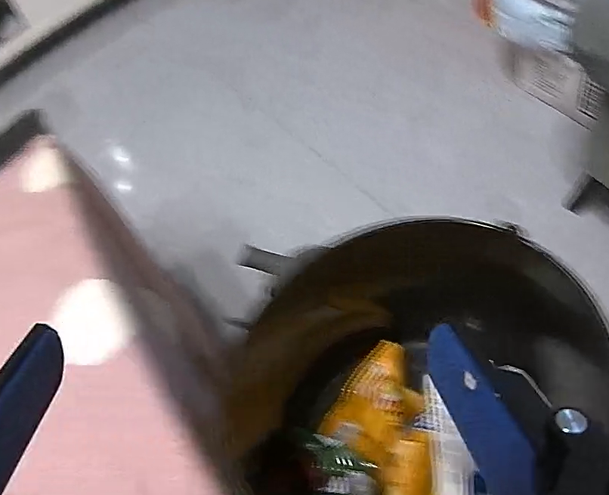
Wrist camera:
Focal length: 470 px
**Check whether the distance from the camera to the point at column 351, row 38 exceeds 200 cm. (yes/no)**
No

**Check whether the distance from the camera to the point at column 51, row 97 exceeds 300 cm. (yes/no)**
No

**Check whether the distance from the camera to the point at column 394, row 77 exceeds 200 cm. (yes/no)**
No

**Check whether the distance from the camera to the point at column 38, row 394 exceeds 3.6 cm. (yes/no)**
Yes

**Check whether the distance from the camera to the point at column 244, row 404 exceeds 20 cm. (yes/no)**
Yes

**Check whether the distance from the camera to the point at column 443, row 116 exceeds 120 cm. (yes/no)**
No

